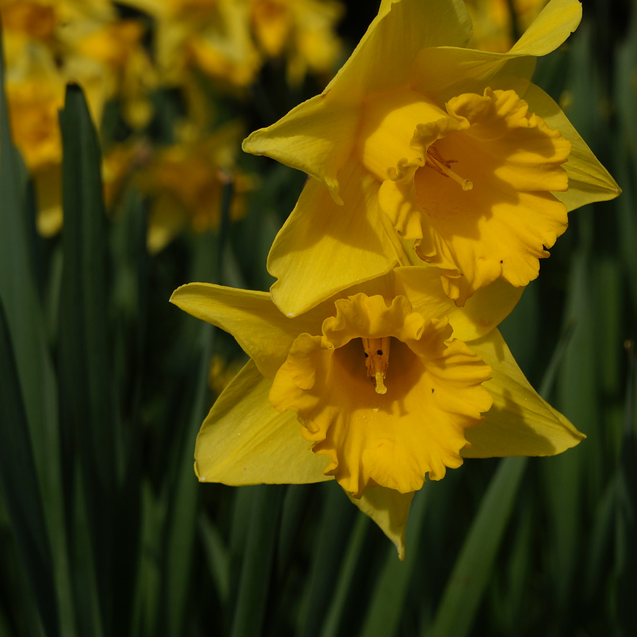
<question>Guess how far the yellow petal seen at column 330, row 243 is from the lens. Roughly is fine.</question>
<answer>roughly 26cm</answer>
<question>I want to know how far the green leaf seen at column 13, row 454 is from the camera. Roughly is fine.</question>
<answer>roughly 30cm</answer>
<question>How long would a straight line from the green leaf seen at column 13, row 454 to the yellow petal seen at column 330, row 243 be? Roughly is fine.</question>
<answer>roughly 11cm</answer>
